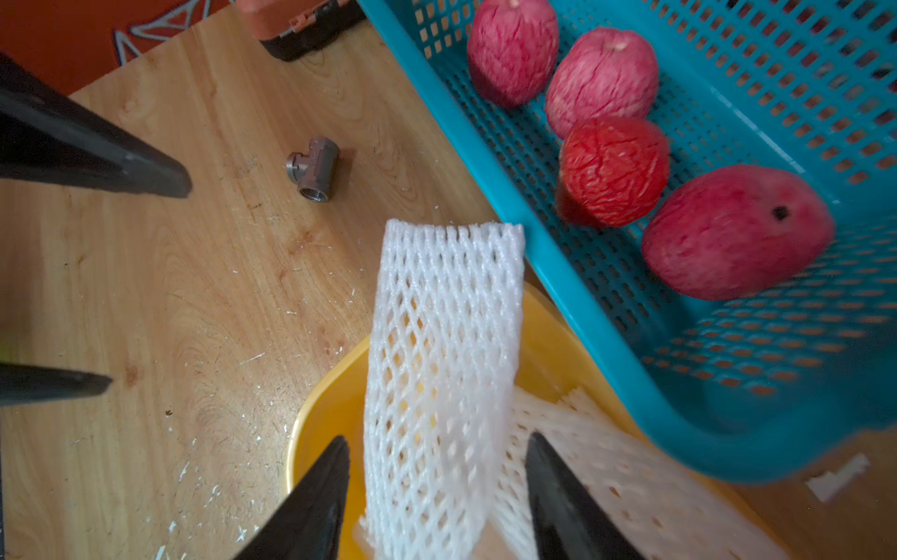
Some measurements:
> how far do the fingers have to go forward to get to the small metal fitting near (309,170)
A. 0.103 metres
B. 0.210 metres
B
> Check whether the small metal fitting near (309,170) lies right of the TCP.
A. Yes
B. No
B
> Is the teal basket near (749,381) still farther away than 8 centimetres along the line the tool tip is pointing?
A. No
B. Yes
A
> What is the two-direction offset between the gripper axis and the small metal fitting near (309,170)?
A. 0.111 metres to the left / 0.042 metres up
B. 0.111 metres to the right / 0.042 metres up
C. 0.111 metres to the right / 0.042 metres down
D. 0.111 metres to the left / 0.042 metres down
A
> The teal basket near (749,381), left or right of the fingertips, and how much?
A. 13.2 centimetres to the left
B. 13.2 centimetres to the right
B
